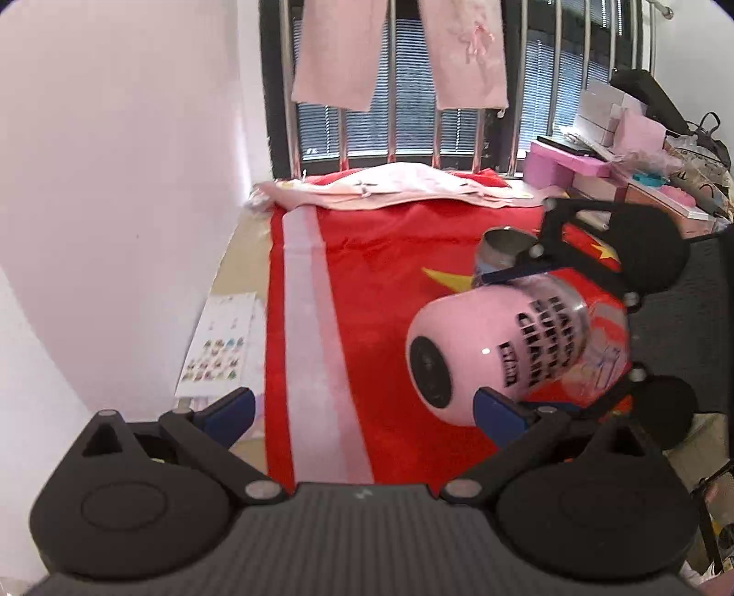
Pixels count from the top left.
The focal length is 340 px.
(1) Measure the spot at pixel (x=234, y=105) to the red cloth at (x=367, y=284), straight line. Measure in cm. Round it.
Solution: Around 60 centimeters
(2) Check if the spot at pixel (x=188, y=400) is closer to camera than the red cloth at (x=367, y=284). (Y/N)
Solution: Y
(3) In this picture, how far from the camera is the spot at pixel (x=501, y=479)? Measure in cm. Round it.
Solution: Around 6 centimeters
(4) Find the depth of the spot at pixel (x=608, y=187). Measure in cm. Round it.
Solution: Around 69 centimeters
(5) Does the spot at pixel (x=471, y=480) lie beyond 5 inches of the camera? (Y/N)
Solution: N
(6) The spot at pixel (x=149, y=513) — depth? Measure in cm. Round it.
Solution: Around 4 centimeters
